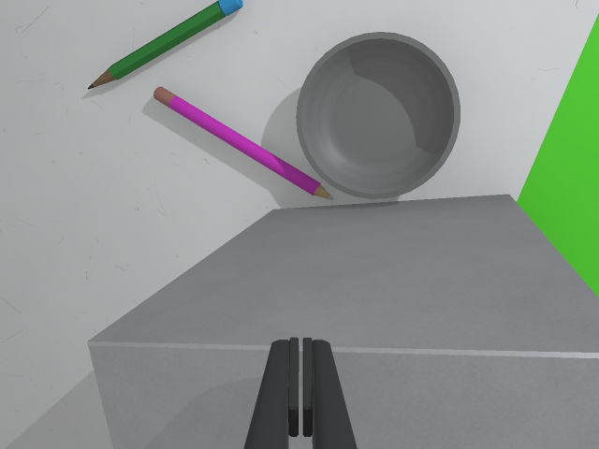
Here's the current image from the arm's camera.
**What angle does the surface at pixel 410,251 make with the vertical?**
about 0°

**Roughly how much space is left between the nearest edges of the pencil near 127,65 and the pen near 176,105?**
about 1.5 centimetres

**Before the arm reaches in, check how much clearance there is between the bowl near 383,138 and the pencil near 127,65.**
about 5.5 centimetres

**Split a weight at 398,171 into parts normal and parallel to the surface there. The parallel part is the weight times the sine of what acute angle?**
about 40°

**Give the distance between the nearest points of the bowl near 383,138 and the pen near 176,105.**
about 1.2 centimetres

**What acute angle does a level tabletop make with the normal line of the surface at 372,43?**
about 36°

